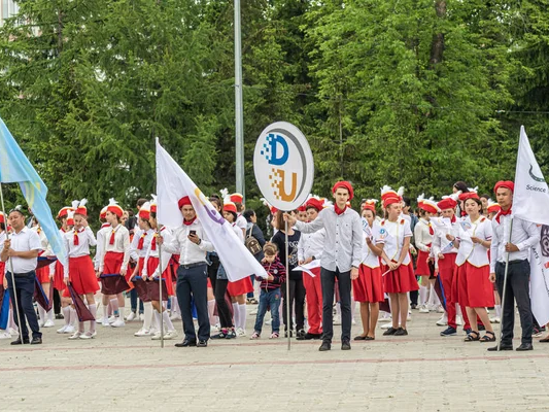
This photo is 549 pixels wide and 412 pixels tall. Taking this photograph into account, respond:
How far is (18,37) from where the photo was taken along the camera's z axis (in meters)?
45.6

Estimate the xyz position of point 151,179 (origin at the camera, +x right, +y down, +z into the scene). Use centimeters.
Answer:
(-375, -80, 3823)

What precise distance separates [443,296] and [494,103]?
2345 cm

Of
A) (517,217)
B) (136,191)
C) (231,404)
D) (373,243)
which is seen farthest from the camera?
(136,191)

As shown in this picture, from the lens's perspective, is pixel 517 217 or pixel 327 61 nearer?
pixel 517 217

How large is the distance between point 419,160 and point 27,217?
12787 mm

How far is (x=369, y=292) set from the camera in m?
16.4

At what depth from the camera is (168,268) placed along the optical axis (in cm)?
1869

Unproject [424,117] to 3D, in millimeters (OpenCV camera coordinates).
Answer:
(4877, -2856, 40521)

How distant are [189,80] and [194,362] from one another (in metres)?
24.5

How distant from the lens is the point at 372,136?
41.1 metres

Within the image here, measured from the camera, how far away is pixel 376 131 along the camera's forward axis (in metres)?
40.8

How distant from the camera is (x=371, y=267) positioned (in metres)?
16.6

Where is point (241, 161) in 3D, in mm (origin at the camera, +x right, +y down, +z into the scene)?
(-856, -1164, 32471)

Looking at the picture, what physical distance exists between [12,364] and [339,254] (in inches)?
159

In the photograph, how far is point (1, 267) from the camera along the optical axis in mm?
18243

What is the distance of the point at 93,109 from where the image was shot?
37.4 meters

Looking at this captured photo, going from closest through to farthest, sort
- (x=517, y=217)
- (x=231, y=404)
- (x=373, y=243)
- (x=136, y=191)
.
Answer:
(x=231, y=404)
(x=517, y=217)
(x=373, y=243)
(x=136, y=191)

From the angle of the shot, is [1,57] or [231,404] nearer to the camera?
[231,404]

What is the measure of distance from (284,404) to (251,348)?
5.28m

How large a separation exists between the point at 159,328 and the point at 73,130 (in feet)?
68.2

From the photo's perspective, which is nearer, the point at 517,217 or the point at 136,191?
the point at 517,217

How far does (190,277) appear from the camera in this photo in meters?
15.8
